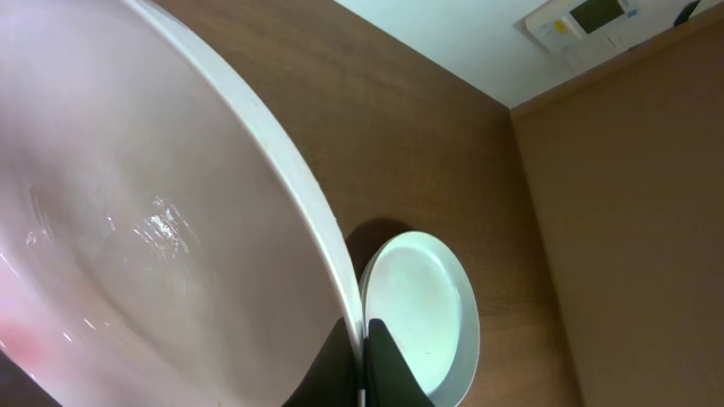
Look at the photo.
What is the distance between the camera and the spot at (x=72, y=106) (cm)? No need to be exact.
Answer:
11 cm
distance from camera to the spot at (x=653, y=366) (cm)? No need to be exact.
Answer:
57 cm
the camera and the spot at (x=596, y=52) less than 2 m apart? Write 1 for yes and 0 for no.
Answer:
1
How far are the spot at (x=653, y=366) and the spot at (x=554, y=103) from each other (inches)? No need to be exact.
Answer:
20 in
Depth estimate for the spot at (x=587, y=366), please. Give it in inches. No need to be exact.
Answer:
25 in
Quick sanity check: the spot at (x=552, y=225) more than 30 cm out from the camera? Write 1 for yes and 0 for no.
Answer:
1
